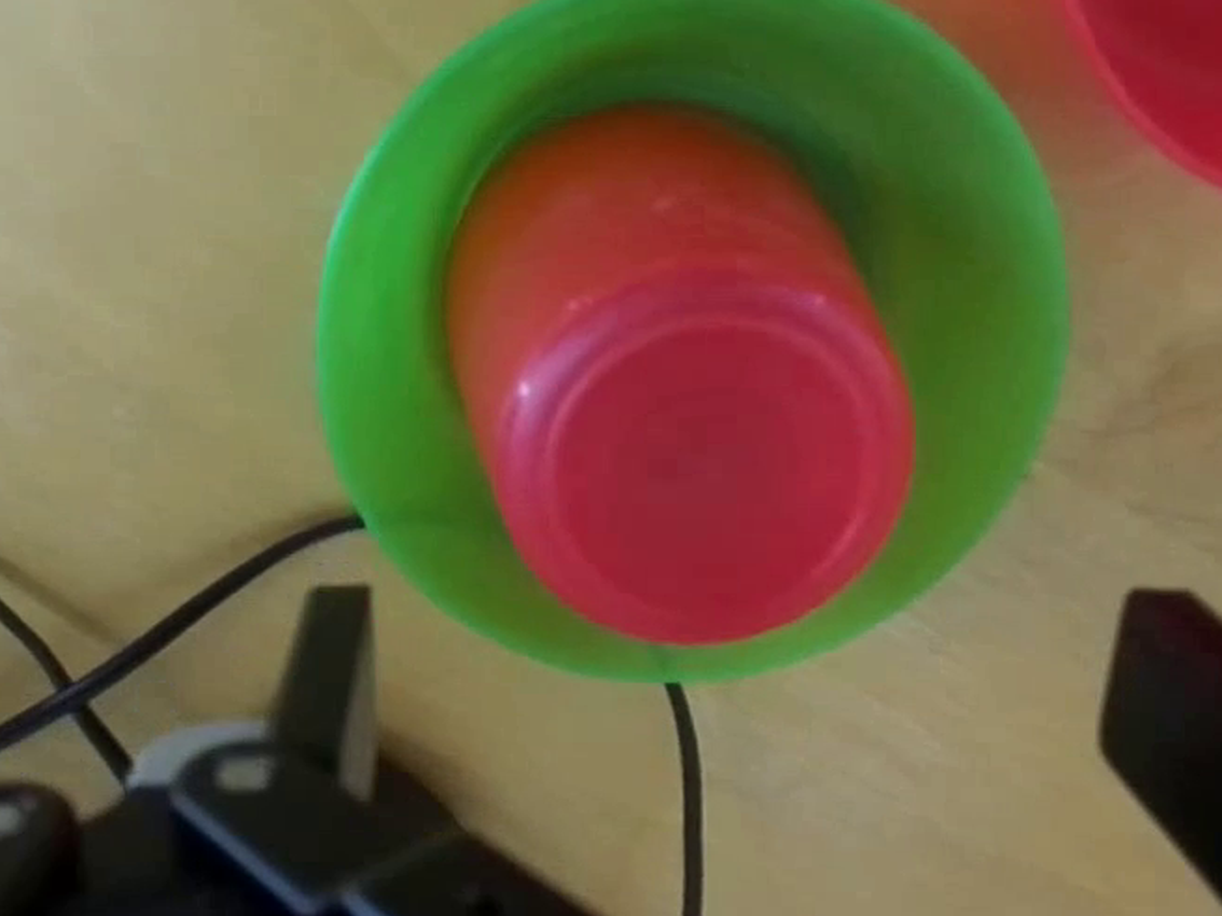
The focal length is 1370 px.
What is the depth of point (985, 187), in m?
0.213
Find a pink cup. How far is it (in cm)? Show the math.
Pixel: (685, 398)
Edge pixels: (478, 447), (870, 304)
Size in the image = √((870 - 478)² + (447 - 304)²) = 417 px
Physical size ≈ 5.6 cm
Depth = focal length × physical size / size in the image = 1370 × 5.6 / 417 = 18.4 cm
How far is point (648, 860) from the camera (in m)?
0.313
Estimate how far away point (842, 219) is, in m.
0.247
